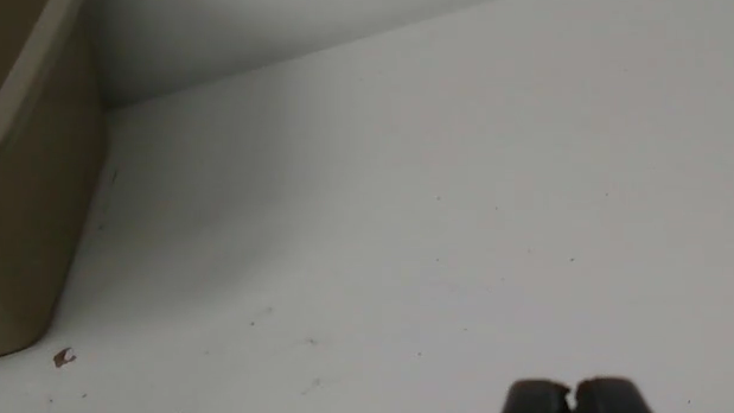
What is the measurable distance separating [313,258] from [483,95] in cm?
12.2

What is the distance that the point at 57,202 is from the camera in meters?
0.476

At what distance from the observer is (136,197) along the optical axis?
0.524 meters

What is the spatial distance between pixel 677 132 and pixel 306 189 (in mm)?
164

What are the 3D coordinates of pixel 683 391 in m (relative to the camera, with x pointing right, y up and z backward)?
(0.097, -0.057, -0.322)

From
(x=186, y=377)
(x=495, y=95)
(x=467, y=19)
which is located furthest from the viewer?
(x=467, y=19)

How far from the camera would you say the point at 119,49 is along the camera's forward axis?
606mm

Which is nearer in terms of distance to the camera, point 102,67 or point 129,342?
point 129,342

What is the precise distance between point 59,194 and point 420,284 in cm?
16.9

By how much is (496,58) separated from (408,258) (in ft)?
0.493

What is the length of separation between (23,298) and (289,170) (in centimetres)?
12.5

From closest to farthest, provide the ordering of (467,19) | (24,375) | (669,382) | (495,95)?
(669,382) → (24,375) → (495,95) → (467,19)

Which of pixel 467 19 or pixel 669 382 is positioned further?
pixel 467 19

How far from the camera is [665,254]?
14.73 inches

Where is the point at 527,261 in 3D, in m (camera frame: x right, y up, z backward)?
(0.059, -0.021, -0.396)

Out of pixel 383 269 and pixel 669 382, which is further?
pixel 383 269

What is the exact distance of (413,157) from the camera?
47.8 centimetres

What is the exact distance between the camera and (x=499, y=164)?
1.487 feet

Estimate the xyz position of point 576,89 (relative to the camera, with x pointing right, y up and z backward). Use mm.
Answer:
(95, 53, -483)

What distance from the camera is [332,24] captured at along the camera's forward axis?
602 mm

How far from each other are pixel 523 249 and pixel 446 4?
9.21 inches

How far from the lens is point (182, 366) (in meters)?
0.413

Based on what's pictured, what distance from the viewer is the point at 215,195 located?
0.504 m
